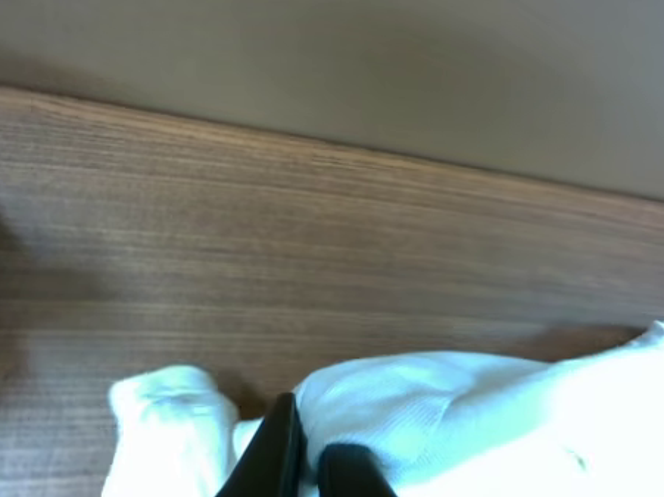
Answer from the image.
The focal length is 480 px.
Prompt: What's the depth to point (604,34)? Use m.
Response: Approximately 0.202 m

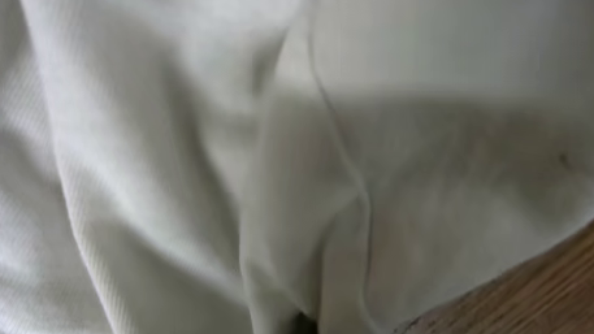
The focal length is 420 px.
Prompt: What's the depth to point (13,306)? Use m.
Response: Approximately 0.102 m

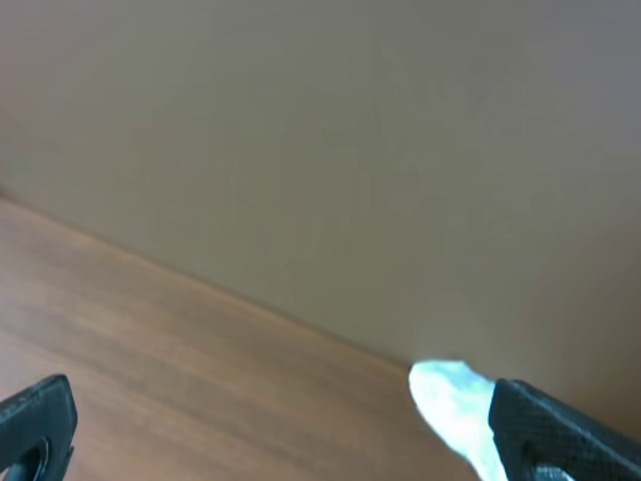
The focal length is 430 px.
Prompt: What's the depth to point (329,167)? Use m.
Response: Approximately 0.542 m

